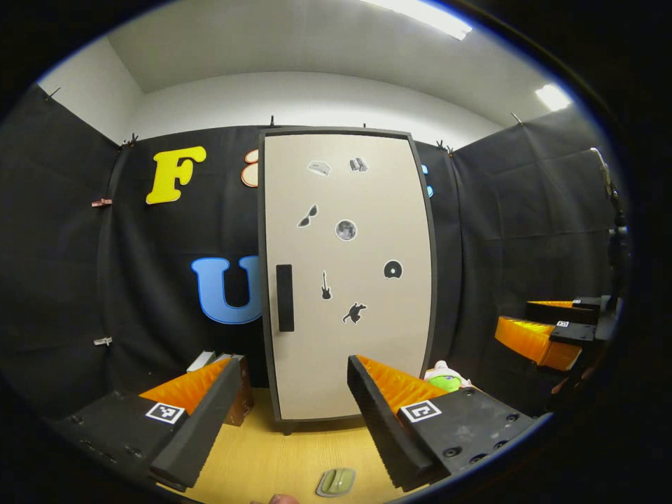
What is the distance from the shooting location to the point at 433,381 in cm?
66.4

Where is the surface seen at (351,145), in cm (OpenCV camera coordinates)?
(4.7, -28.3, 47.8)

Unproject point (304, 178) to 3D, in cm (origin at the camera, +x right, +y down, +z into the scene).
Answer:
(-6.4, -18.0, 45.7)

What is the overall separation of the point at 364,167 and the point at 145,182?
963mm

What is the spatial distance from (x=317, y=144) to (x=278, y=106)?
2.636ft

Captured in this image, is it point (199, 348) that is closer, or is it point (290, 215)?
point (290, 215)

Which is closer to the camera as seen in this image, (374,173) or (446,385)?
(374,173)

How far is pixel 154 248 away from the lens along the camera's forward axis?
0.713 meters

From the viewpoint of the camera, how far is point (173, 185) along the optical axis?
0.751 meters

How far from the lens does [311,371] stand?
0.437 meters

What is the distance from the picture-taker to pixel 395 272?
1.556 feet

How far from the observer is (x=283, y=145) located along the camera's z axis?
0.456m

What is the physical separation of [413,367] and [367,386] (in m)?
0.475

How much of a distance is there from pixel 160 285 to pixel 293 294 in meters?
0.686

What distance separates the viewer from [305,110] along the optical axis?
3.189 ft

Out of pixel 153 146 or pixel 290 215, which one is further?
pixel 153 146

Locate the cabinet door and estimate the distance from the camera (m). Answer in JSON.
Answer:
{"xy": [346, 273], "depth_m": 0.457}

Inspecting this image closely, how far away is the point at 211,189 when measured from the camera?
2.670 ft
